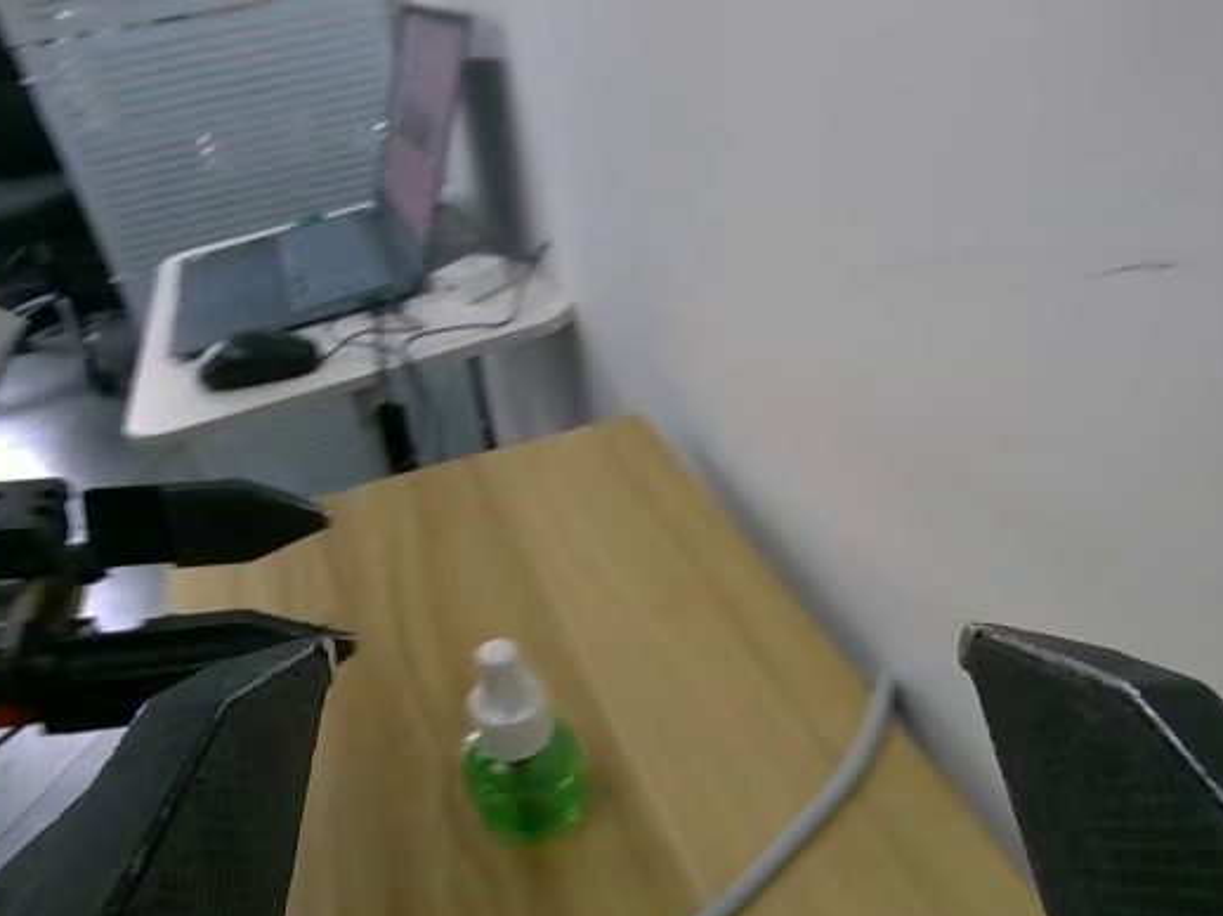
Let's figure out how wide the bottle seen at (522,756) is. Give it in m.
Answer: I'd say 0.036m.
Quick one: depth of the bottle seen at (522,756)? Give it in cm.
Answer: Roughly 32.0cm from the viewpoint.
